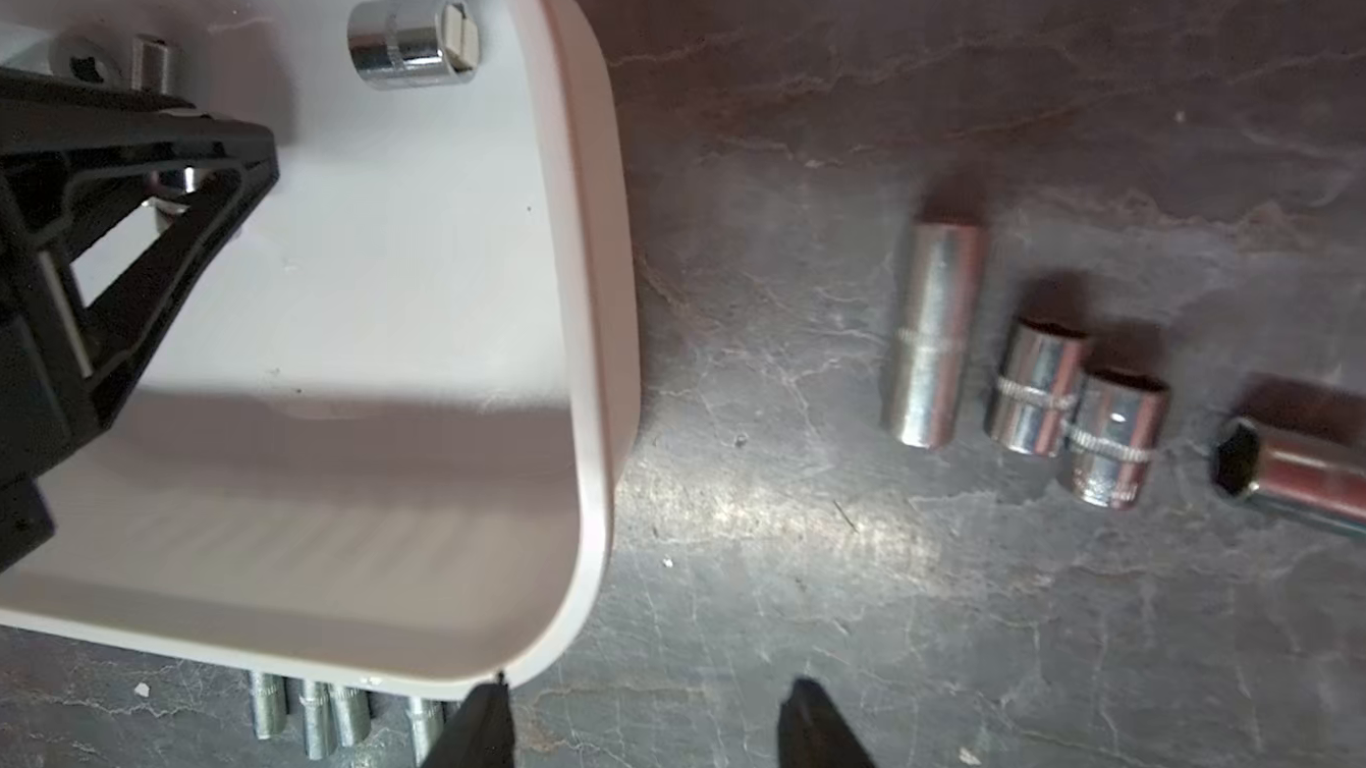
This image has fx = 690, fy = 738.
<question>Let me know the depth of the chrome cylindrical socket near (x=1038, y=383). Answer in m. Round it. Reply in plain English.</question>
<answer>The camera sees the chrome cylindrical socket near (x=1038, y=383) at a depth of 0.15 m.</answer>
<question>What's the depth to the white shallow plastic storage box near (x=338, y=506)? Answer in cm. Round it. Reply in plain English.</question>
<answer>In camera coordinates, the white shallow plastic storage box near (x=338, y=506) has a depth of 22 cm.</answer>
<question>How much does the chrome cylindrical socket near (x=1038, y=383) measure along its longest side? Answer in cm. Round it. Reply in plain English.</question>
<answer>The object referred to as the chrome cylindrical socket near (x=1038, y=383) is roughly 3 cm long.</answer>
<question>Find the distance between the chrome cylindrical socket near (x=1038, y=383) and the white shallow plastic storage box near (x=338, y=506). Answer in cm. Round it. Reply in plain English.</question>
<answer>The real-world distance between the chrome cylindrical socket near (x=1038, y=383) and the white shallow plastic storage box near (x=338, y=506) is approximately 20 cm.</answer>
